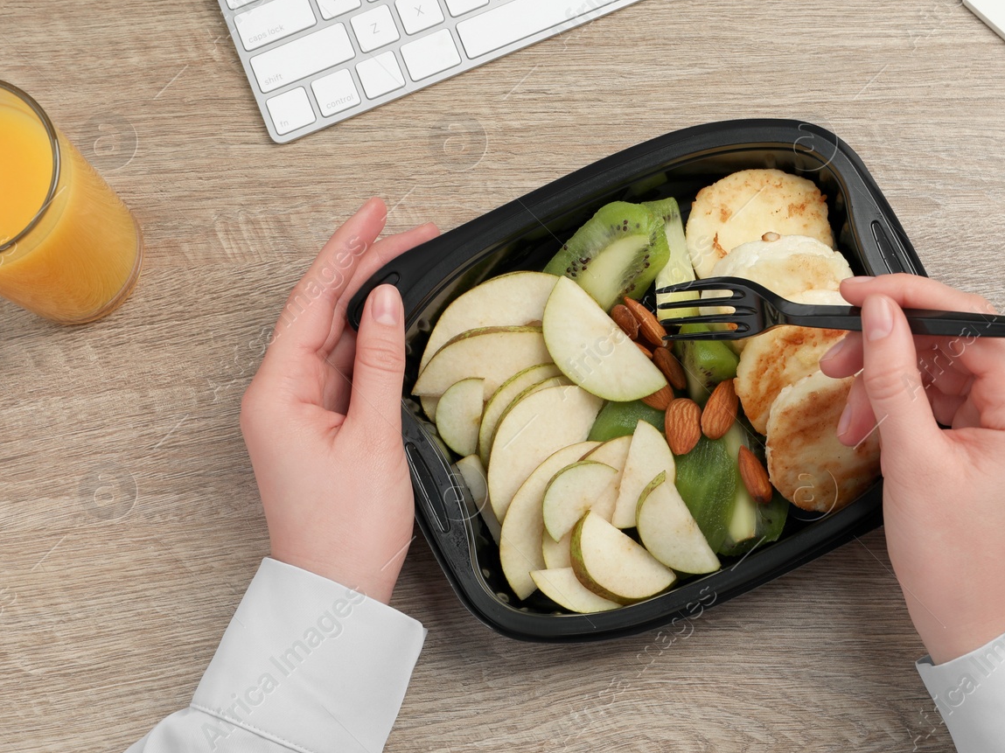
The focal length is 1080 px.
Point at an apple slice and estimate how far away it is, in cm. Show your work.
Pixel: (528, 526)
Opposite edges: (512, 591), (556, 451)
Apparent size = sqrt((556 - 512)^2 + (591 - 451)^2) = 147 px
Real size: about 5.5 cm
Distance = focal length * real size / apparent size = 1080 * 5.5 / 147 = 40.4 cm
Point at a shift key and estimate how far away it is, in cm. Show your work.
Pixel: (302, 58)
Opposite edges: (254, 77), (350, 38)
Apparent size = sqrt((350 - 254)^2 + (77 - 38)^2) = 104 px
Real size: about 4.4 cm
Distance = focal length * real size / apparent size = 1080 * 4.4 / 104 = 45.7 cm
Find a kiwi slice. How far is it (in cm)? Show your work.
Pixel: (614, 252)
Opposite edges: (548, 273), (663, 226)
Apparent size = sqrt((663 - 548)^2 + (273 - 226)^2) = 124 px
Real size: about 4.7 cm
Distance = focal length * real size / apparent size = 1080 * 4.7 / 124 = 40.9 cm
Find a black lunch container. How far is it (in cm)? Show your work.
Pixel: (532, 249)
Opposite edges: (460, 598), (775, 119)
Apparent size = sqrt((775 - 460)^2 + (598 - 119)^2) = 573 px
Real size: about 20.9 cm
Distance = focal length * real size / apparent size = 1080 * 20.9 / 573 = 39.4 cm
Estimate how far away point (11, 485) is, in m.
0.450
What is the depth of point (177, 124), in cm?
46.7
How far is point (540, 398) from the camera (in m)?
0.404
